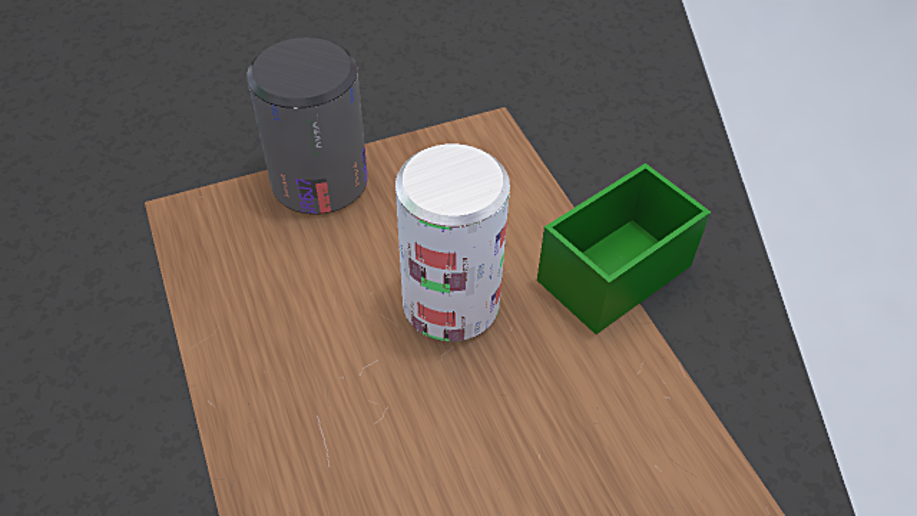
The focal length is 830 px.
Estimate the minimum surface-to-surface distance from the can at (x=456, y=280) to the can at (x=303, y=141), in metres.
0.09
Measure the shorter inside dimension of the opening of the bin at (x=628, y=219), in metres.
0.05
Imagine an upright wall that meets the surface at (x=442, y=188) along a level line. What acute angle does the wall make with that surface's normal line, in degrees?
0
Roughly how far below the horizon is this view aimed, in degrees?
50
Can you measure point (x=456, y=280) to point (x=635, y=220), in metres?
0.18
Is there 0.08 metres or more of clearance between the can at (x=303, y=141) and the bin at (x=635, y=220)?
yes
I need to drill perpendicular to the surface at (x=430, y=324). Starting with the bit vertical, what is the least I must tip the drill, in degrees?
90
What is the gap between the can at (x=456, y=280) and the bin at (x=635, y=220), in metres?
0.03
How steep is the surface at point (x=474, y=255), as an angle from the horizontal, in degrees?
90
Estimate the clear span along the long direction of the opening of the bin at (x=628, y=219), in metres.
0.09
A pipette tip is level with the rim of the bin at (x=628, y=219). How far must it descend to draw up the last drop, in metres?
0.05
